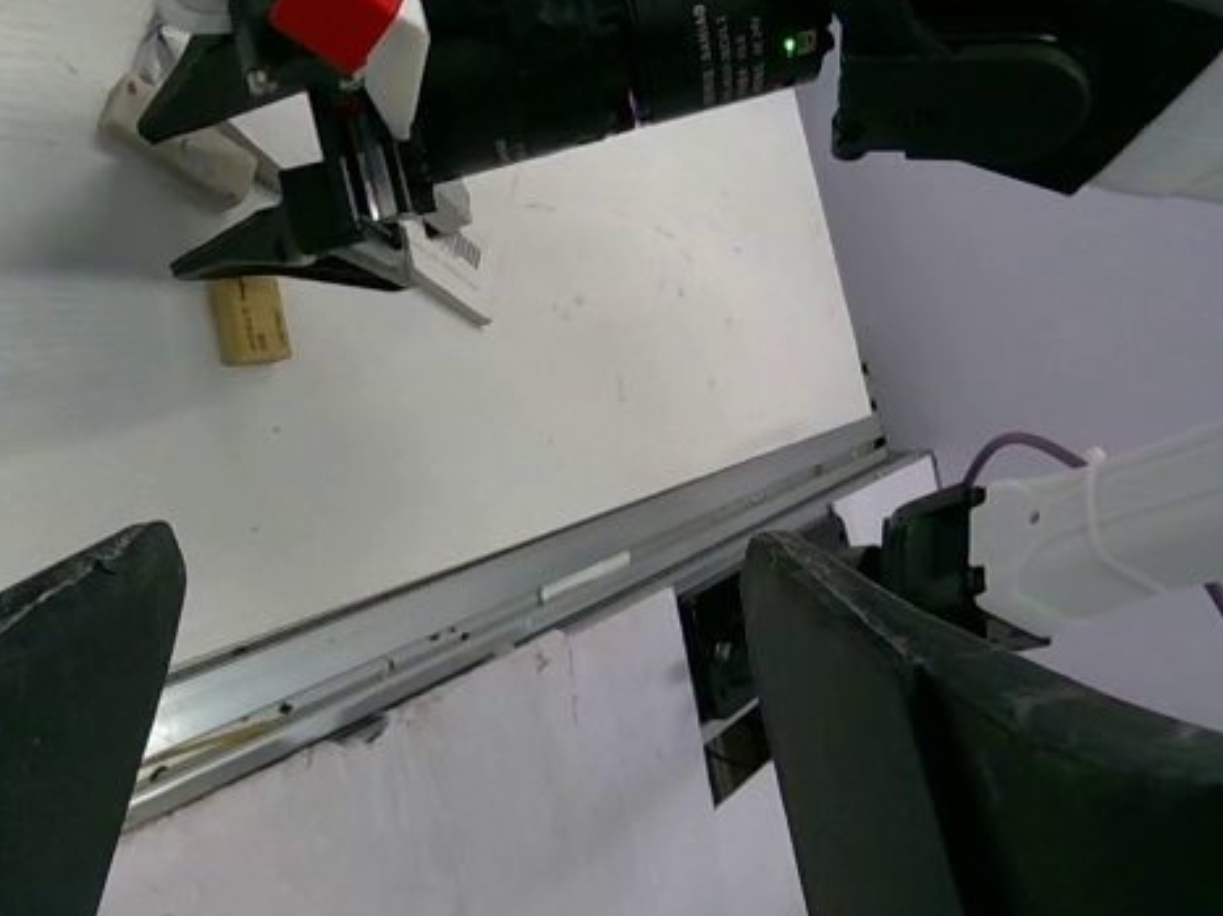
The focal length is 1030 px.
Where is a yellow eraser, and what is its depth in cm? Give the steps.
Location: (248, 311)
Endpoints: (215, 327), (285, 315)
Size in pixels = √((285 - 215)² + (327 - 315)²) = 71 px
Physical size ≈ 2.5 cm
Depth = focal length × physical size / size in pixels = 1030 × 2.5 / 71 = 36.3 cm
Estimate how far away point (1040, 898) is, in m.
0.068
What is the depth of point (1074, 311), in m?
0.733
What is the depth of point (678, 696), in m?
0.528
